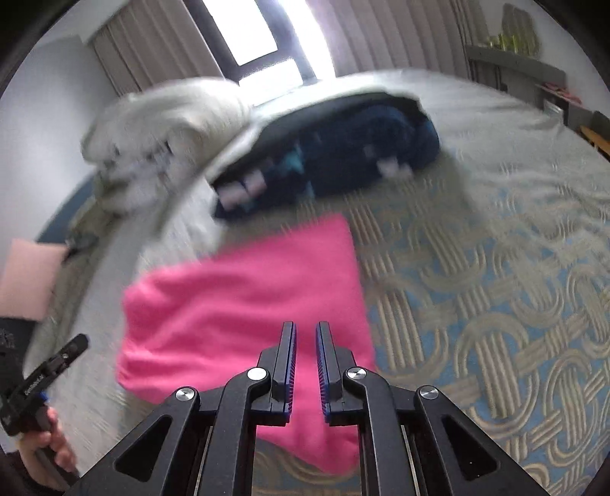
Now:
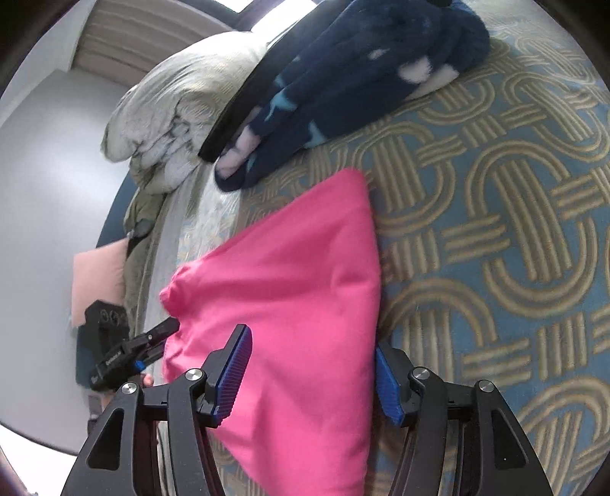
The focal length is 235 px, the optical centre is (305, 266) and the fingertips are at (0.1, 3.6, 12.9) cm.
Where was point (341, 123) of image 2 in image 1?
[329, 187]
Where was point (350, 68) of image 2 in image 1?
[348, 154]
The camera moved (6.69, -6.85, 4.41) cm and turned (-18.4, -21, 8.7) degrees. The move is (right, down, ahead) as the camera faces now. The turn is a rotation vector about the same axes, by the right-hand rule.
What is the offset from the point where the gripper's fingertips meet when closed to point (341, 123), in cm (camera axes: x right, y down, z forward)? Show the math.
Same point in image 1: (329, 187)
Lens distortion: noticeable, but triangulation still works here
Without the rotation = (329, 187) rotated by (18.4, 21, -8.7) degrees = (415, 60)
Parallax in x = 415 - 341 = 74 px
Pixels from centre = 415 - 305 = 110 px
Depth = (focal length * move right - pixels from centre * move ahead) / parallax = (235 * 6.69 - 110 * 4.41) / 74 = (1572.15 - 485.1) / 74 = 1087.05 / 74 = 14.7 cm
Right of the camera: about 2.6 cm
Down from the camera: about -10.5 cm
From the fingertips = (right, down, depth) - fingertips = (2.6, -10.5, 14.7) - (0.1, 3.6, 12.9) = (2.5, -14.1, 1.8) cm
Between the fingers? no
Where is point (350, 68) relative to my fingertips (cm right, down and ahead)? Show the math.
Same point in image 1: (348, 154)
Lens distortion: too large to triangulate
Depth: about 11.2 cm
Right of the camera: about 3.0 cm
Down from the camera: about -13.1 cm
From the fingertips = (right, down, depth) - fingertips = (3.0, -13.1, 11.2) - (0.1, 3.6, 12.9) = (2.9, -16.7, -1.7) cm
Between the fingers? no
